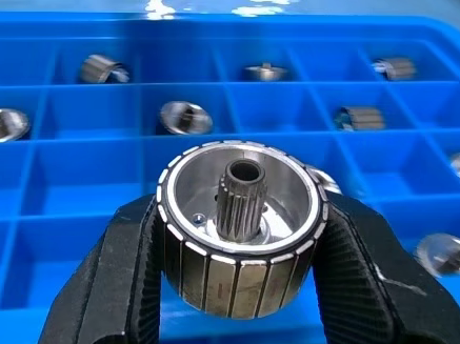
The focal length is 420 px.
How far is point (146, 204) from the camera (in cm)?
8.9
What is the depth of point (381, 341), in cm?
6.1
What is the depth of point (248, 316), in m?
0.086
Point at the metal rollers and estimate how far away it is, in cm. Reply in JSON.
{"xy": [239, 223], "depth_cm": 8.3}
